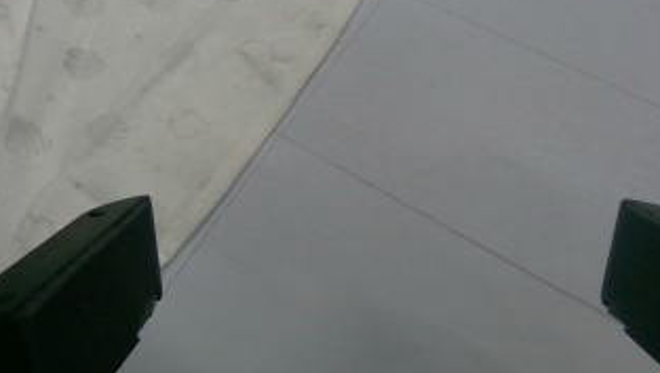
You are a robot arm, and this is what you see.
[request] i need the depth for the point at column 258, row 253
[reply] 169 millimeters
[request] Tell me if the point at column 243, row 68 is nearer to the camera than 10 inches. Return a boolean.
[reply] true
